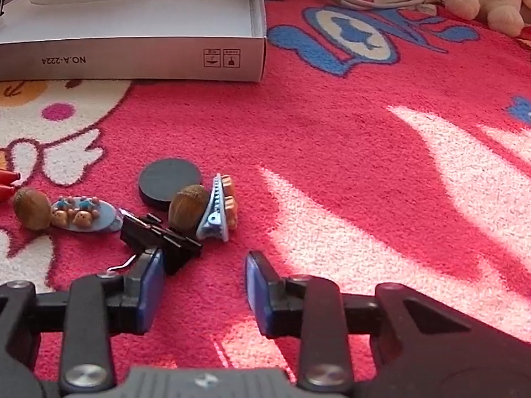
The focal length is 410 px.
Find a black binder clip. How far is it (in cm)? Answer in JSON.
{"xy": [143, 234], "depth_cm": 17.8}
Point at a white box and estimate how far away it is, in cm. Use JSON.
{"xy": [174, 24], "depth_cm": 40.3}
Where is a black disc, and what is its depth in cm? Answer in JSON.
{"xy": [162, 178], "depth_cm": 21.7}
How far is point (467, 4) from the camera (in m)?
0.427
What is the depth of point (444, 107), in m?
0.275
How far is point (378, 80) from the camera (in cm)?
31.0
